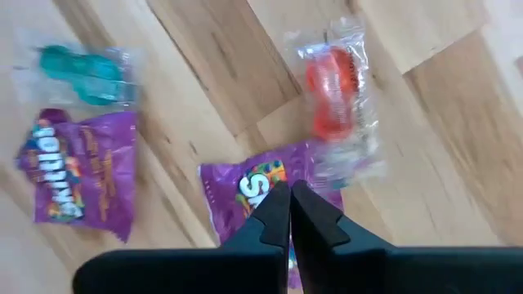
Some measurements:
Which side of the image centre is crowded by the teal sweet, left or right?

left

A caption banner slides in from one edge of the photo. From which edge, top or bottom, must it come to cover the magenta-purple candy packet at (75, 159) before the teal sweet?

bottom

